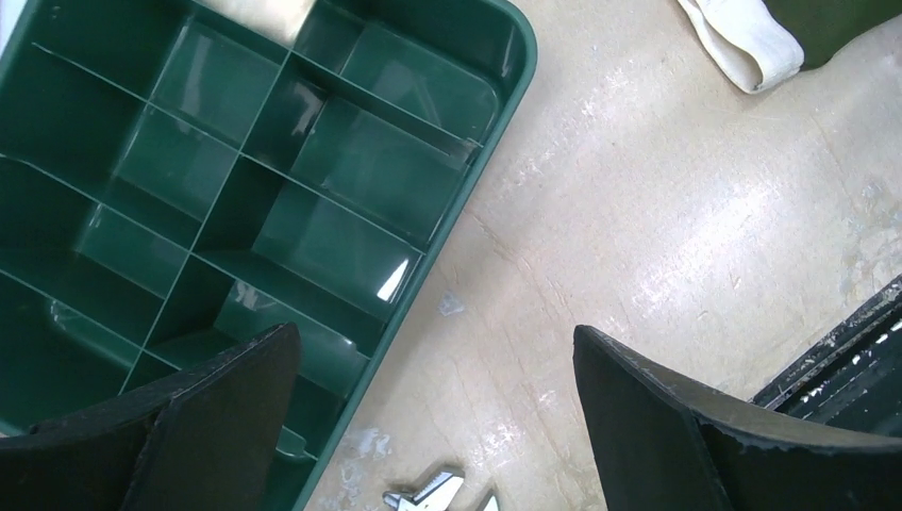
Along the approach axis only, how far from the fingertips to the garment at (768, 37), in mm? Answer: 213
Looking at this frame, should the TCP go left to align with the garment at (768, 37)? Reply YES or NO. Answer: NO.
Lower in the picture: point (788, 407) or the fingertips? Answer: Point (788, 407).
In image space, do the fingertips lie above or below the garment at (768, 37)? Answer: Below.
